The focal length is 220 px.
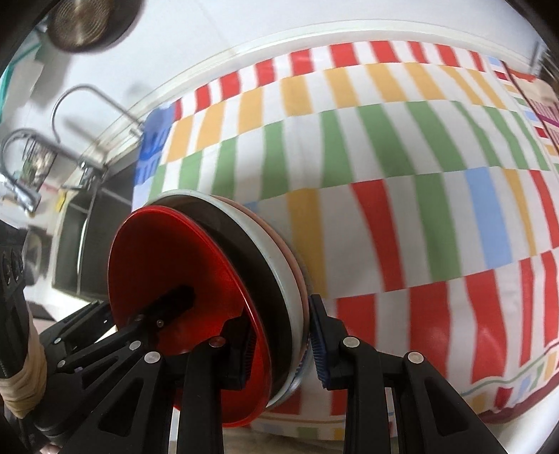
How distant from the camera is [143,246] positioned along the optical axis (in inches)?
5.06

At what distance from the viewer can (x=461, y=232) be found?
158 millimetres

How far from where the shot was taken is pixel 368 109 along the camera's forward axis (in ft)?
0.768

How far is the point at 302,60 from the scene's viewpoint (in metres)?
0.294

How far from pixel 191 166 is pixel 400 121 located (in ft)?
0.953

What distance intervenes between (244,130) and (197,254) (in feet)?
0.690

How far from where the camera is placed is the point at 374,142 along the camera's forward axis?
21.7cm

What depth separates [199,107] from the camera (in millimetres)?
354

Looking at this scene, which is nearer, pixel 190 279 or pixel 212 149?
pixel 190 279

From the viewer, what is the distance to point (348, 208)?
0.205 metres

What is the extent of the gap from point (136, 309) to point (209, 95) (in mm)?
381

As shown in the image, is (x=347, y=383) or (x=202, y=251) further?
(x=202, y=251)

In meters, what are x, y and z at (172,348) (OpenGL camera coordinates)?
(-0.081, -0.089, -0.132)

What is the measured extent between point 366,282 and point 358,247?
3.3 cm

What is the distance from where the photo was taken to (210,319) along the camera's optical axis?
0.148m

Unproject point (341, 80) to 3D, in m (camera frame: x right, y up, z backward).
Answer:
(0.090, 0.220, -0.265)

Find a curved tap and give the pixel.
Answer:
[71,154]
